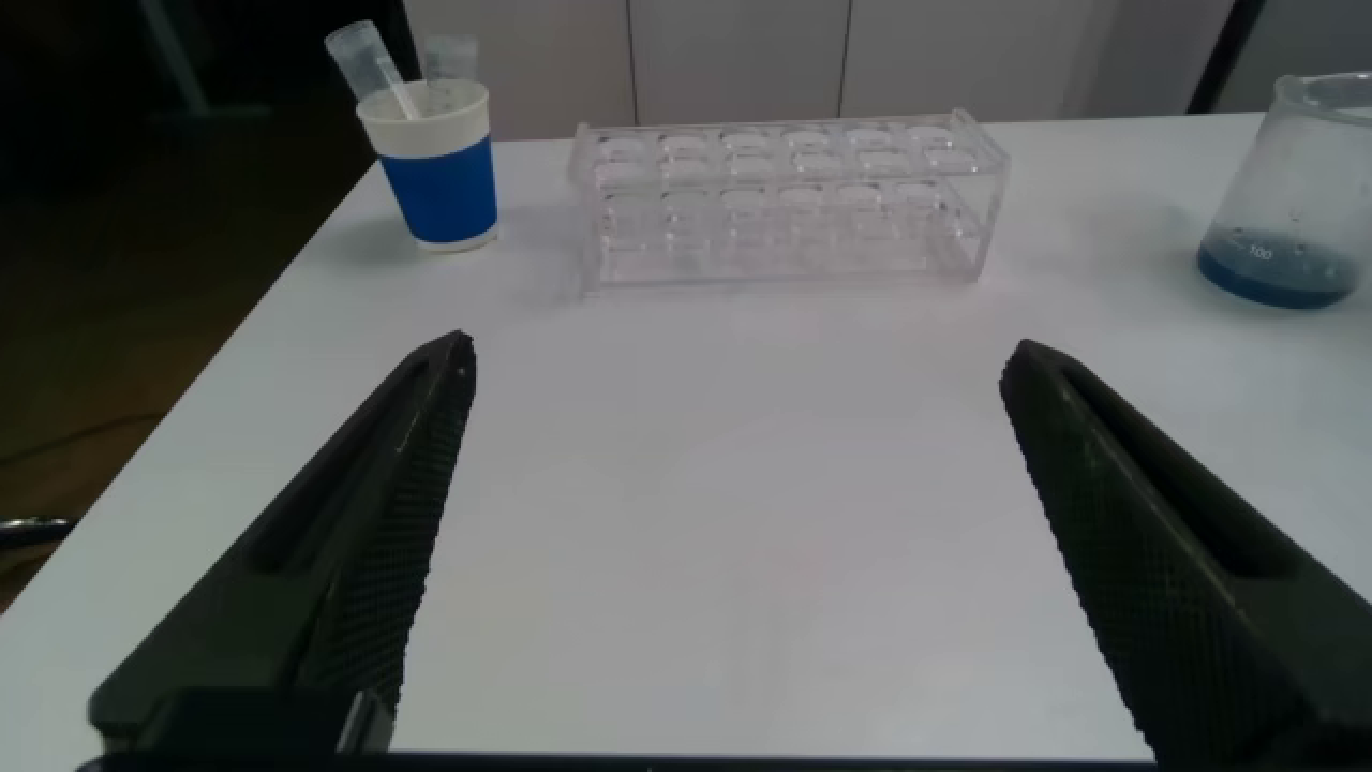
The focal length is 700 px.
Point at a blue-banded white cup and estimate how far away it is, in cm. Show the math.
Pixel: (431, 149)
Edges: (384, 171), (491, 163)
Apparent size = sqrt((491 - 384)**2 + (171 - 163)**2) = 107 px
True size ~ 6.4 cm
Depth = focal length * true size / apparent size = 700 * 6.4 / 107 = 41.9 cm
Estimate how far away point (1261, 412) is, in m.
0.319
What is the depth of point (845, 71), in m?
1.301
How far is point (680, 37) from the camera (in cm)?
128.2
